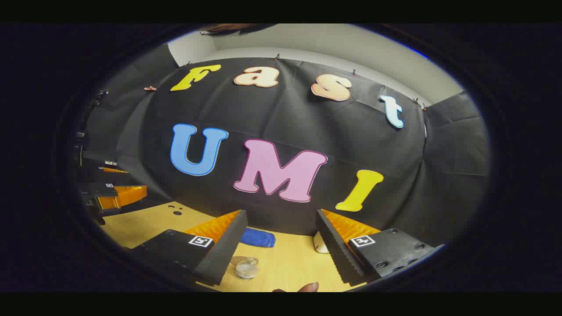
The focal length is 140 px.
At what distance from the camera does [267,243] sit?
0.610m

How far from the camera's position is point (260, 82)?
64.1 centimetres

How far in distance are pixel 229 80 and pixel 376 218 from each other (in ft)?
4.428

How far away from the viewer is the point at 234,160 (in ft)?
2.194

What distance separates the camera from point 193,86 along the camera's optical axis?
1.843ft

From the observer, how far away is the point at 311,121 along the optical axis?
653 millimetres

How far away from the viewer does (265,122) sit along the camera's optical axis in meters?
0.652

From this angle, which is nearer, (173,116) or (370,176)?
(173,116)

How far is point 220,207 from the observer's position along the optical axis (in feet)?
2.289

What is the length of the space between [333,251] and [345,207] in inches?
28.97

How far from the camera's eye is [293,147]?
66.4 cm

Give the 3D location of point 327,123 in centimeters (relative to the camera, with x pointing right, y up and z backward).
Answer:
(22.9, 21.9, -65.4)

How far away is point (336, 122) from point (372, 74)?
68.8 cm

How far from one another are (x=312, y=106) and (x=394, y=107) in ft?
1.927

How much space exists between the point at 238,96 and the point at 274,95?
18.6cm

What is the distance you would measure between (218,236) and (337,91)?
83.1 centimetres

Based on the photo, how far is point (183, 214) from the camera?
0.616 meters

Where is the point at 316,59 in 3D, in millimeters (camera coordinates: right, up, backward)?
(238, 803, -696)

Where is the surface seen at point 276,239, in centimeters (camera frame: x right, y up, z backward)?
(-3.0, -52.7, -71.1)
